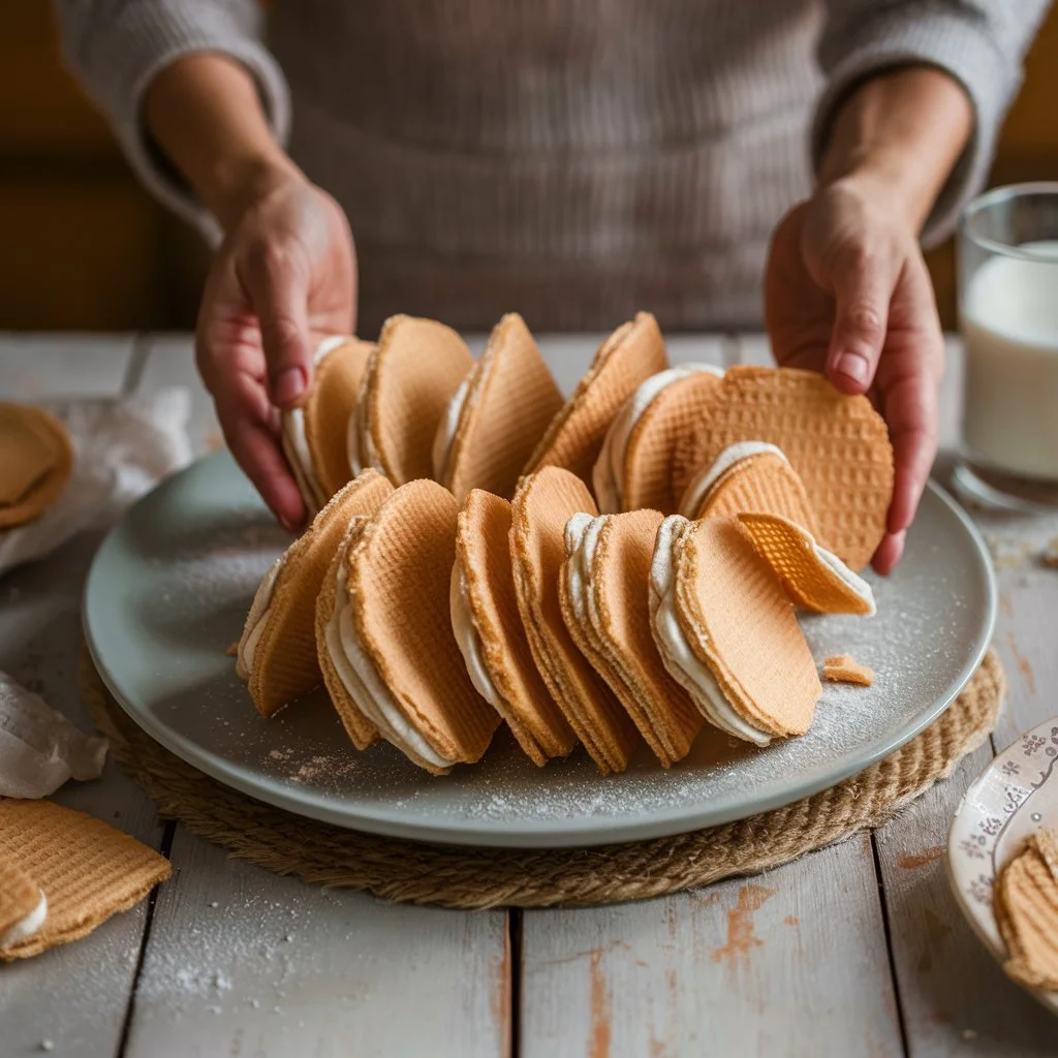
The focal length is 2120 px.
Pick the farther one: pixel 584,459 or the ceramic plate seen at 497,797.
pixel 584,459
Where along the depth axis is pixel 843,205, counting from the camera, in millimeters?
roughly 958 mm
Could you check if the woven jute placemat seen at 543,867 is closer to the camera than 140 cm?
yes
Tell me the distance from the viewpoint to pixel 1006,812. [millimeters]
roughly 747 mm
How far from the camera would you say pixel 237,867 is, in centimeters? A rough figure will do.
roughly 77 cm
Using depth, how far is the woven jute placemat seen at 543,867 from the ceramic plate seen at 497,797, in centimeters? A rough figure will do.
roughly 3 cm
